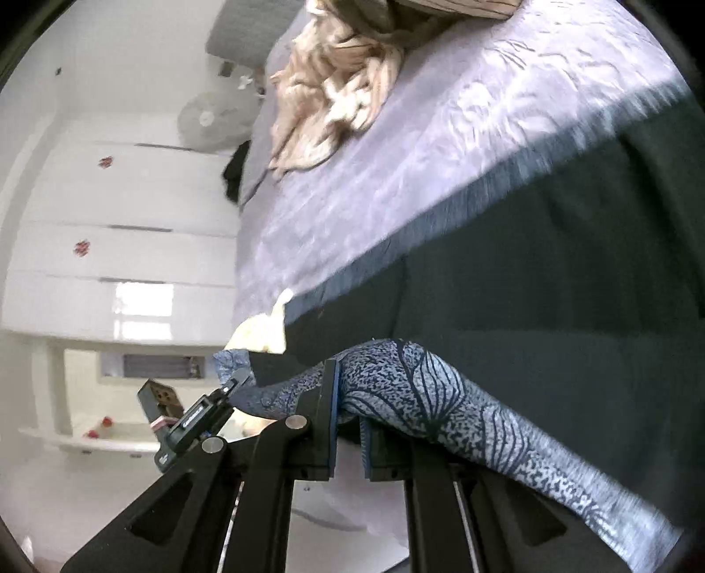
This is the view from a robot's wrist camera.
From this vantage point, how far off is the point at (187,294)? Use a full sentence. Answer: The point at (187,294) is at a depth of 156.9 cm.
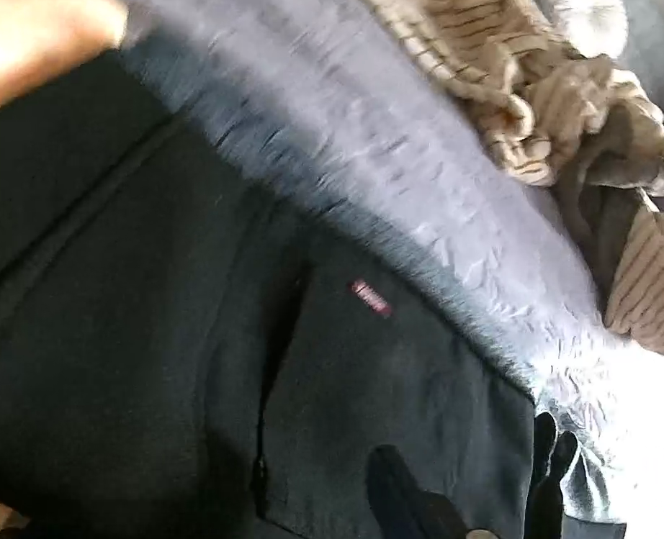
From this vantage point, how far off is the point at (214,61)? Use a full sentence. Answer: The point at (214,61) is at a depth of 20.7 cm.
